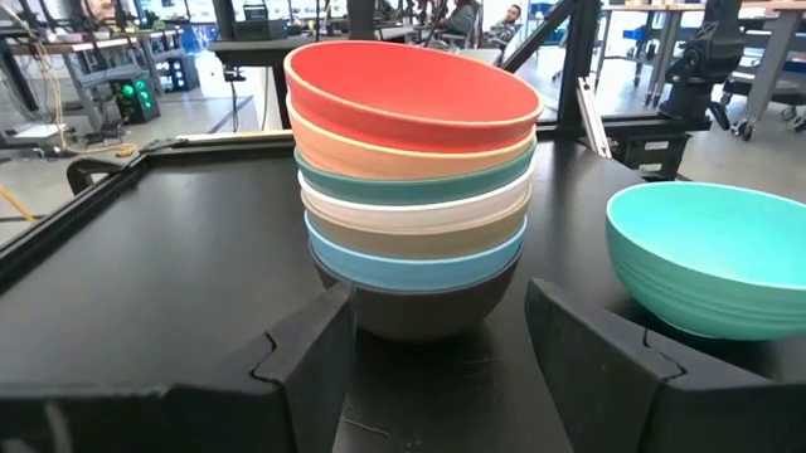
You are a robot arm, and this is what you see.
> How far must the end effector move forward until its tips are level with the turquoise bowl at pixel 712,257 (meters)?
Approx. 0.208 meters
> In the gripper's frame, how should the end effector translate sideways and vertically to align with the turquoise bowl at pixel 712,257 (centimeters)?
Right: 24.0 centimeters, down: 7.8 centimeters
